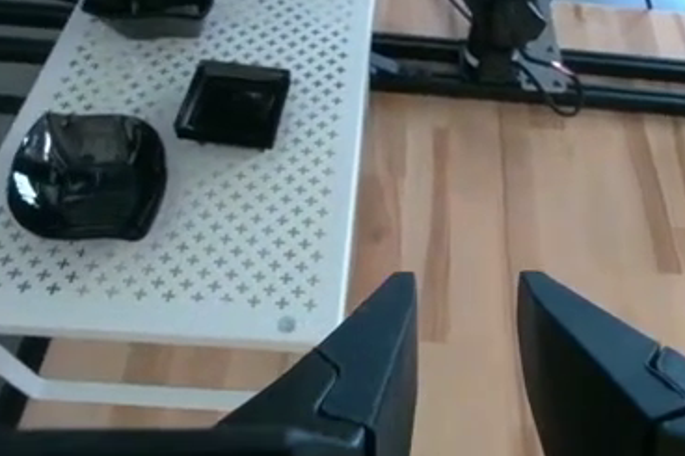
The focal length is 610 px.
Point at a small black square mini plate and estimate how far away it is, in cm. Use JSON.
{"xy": [229, 114], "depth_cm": 40.0}
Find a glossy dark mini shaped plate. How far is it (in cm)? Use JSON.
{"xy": [88, 160], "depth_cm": 35.2}
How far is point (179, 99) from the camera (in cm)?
42.6
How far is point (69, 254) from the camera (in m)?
0.351
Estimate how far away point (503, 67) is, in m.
0.646
